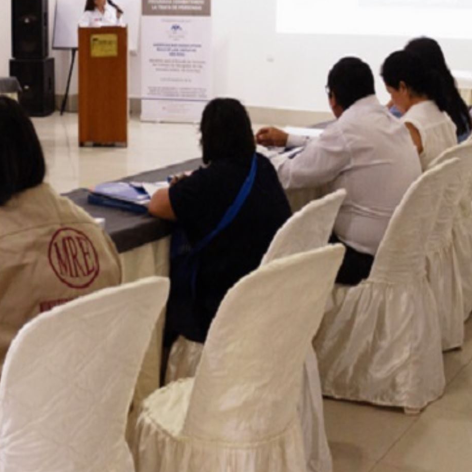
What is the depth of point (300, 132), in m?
4.29
